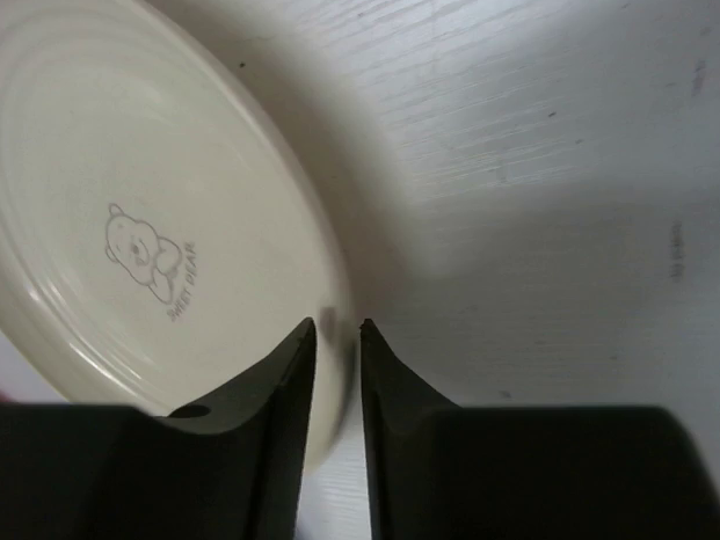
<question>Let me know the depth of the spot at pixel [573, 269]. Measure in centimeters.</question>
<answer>The camera is 11.7 cm from the spot at pixel [573, 269].</answer>
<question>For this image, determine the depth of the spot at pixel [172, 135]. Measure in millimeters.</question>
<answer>Maybe 145 mm.</answer>
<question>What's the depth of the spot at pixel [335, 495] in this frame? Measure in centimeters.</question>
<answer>Maybe 21.1 cm.</answer>
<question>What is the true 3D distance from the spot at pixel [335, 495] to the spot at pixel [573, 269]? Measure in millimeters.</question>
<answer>Looks like 157 mm.</answer>
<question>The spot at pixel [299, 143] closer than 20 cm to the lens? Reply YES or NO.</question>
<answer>YES</answer>
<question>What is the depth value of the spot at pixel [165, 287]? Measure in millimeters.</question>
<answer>Maybe 183 mm.</answer>
